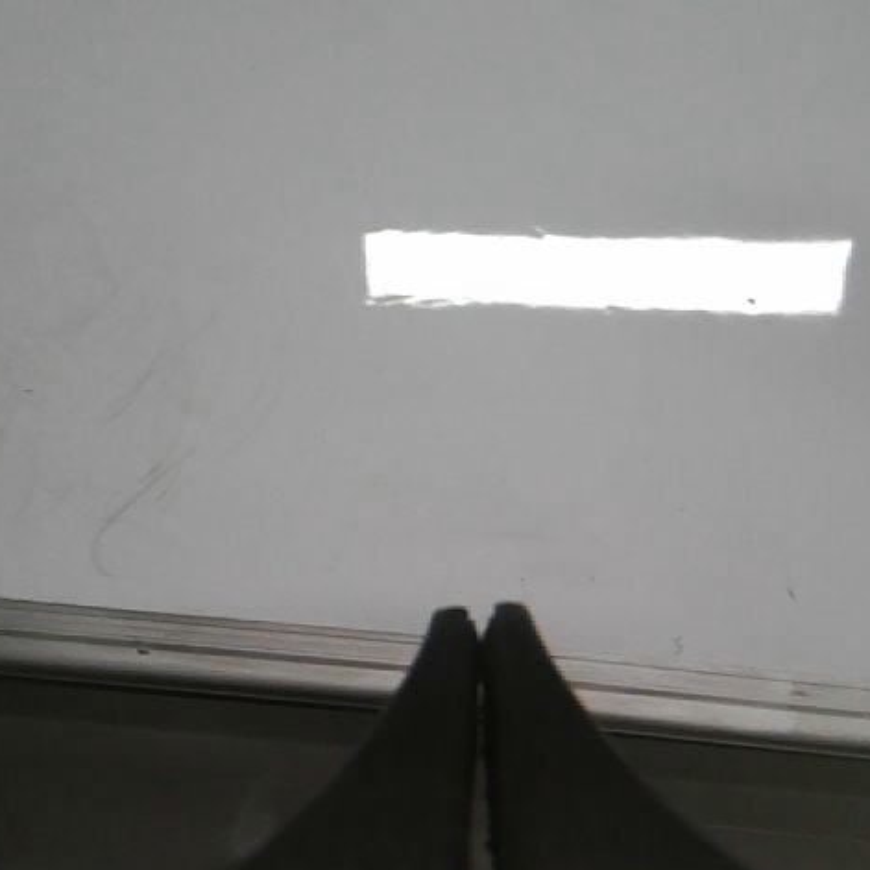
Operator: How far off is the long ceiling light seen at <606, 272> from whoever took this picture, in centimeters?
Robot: 31.0
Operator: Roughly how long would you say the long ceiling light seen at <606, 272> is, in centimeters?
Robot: 16.3
